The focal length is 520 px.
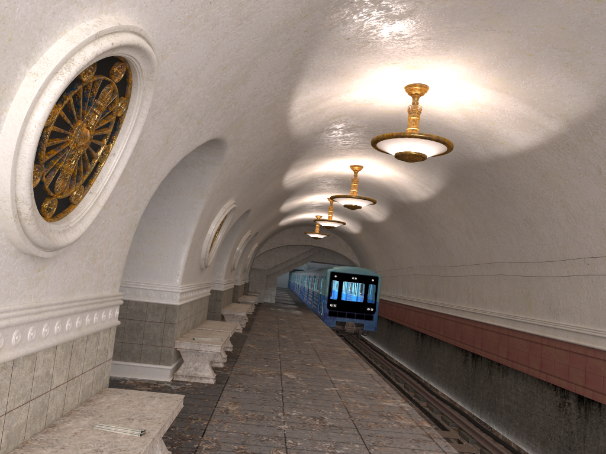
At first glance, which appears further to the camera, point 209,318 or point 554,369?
point 209,318

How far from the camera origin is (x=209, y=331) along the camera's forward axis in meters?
8.18

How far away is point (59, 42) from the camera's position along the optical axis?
82.3 inches

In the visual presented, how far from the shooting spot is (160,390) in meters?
6.20

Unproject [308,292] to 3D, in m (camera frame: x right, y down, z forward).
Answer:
(0.29, 3.83, 30.70)

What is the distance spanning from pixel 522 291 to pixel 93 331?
7.68 meters

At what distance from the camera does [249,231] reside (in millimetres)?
14402

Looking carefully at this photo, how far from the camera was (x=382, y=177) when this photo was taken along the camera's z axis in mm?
11914

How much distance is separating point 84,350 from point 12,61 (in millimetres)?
2157

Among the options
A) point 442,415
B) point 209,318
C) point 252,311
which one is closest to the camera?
point 442,415

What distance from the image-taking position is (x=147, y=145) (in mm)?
3653

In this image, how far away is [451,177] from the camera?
379 inches

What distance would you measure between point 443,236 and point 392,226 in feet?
12.1

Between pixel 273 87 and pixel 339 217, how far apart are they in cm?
1519

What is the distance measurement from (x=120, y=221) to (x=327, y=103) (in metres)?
3.76

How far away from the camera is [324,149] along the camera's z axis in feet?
31.5

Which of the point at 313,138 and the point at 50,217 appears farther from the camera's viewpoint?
the point at 313,138

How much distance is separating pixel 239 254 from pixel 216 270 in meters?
2.23

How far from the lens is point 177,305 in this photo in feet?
22.4

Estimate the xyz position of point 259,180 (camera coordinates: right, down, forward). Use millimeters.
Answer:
(-774, -827, 9338)

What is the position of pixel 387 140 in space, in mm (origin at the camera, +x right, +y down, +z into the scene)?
(1015, -1036, 6272)

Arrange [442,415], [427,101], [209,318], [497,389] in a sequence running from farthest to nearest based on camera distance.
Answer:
[209,318]
[442,415]
[497,389]
[427,101]

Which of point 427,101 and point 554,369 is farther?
point 554,369
